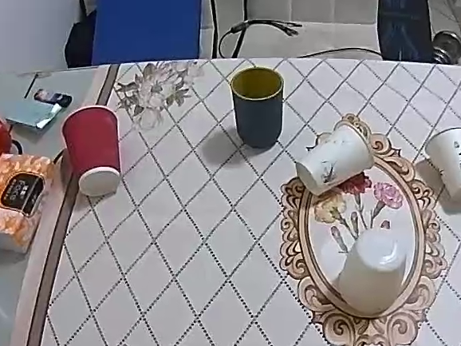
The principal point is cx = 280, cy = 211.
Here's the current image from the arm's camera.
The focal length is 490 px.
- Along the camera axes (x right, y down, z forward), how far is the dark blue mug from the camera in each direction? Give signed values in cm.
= (-4.2, -14.6, 66.4)
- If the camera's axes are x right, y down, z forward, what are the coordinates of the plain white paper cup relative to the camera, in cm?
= (9.1, 6.7, 52.8)
